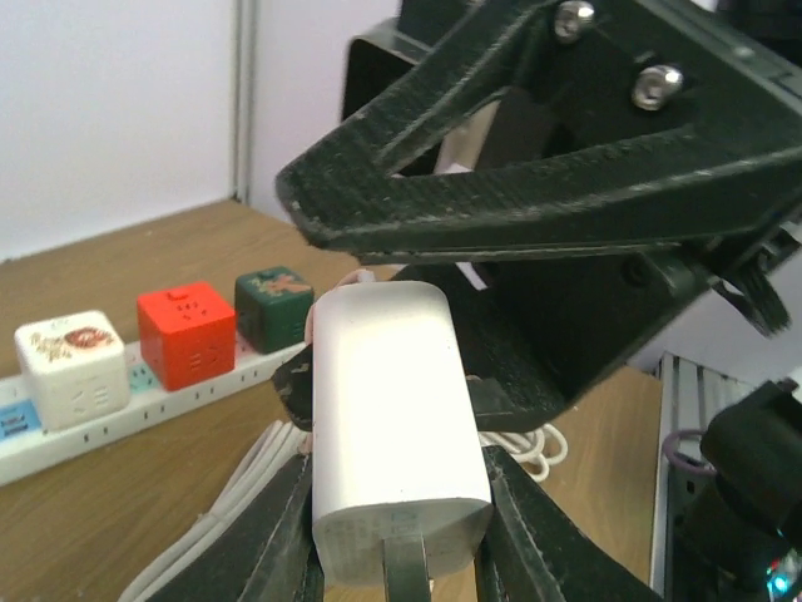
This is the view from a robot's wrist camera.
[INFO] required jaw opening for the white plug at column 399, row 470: 2.7 cm
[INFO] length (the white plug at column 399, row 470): 4.7 cm
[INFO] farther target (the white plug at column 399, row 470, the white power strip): the white power strip
